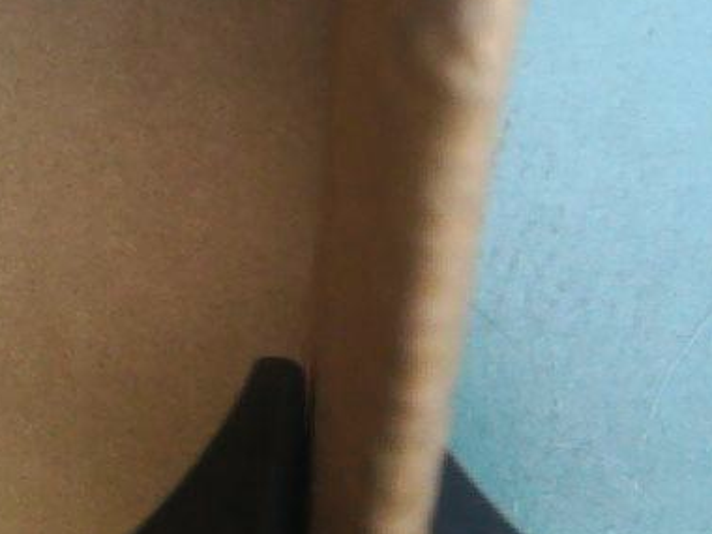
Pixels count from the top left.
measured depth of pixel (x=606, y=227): 30.1cm
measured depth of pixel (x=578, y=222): 30.2cm
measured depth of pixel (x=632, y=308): 29.8cm
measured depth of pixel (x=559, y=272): 30.0cm
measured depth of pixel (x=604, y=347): 29.7cm
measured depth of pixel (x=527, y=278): 30.1cm
